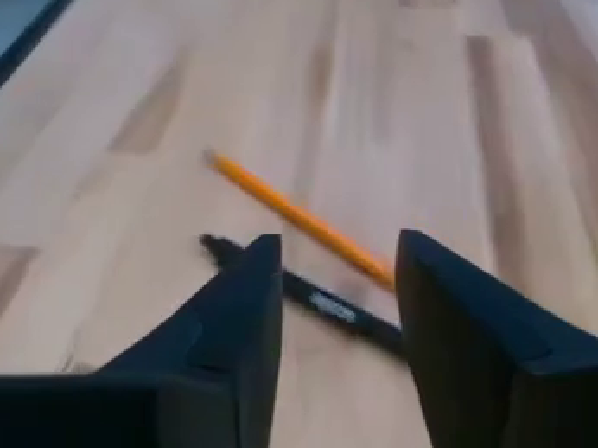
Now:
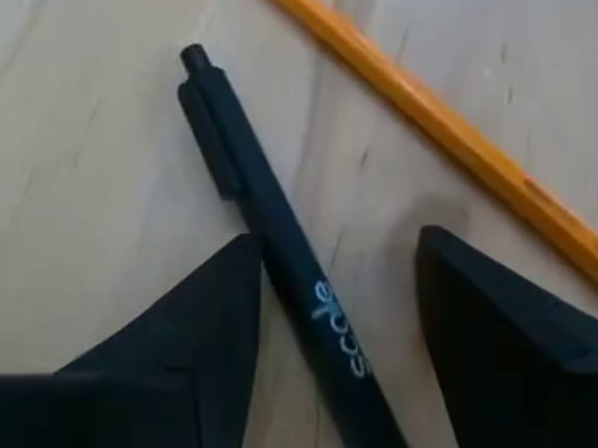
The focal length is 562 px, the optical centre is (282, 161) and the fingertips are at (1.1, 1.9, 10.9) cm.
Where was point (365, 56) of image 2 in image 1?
[310, 223]
